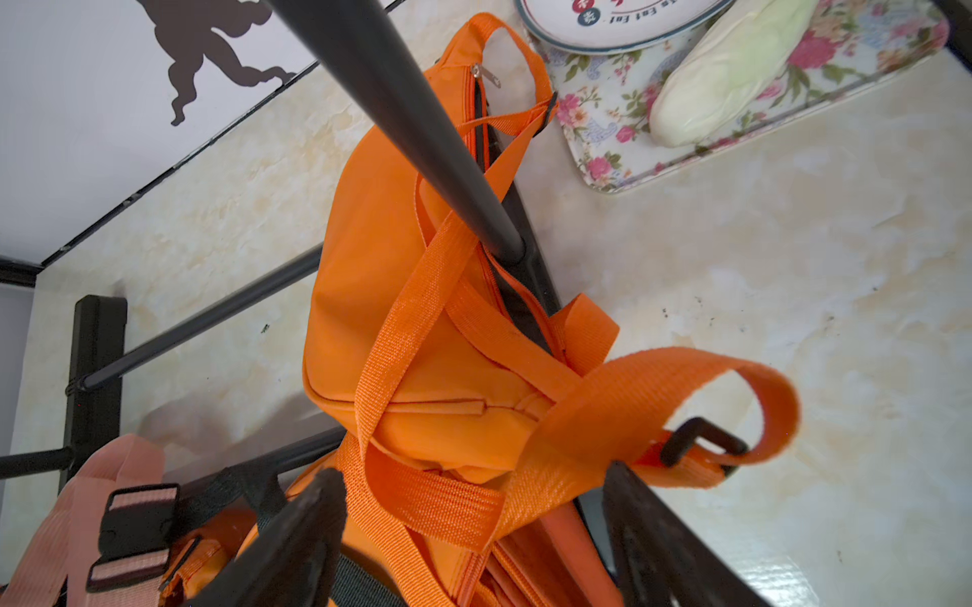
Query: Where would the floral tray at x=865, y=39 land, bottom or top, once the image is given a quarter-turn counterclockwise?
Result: top
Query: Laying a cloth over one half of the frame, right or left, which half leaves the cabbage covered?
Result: right
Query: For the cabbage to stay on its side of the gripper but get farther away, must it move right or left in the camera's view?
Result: right
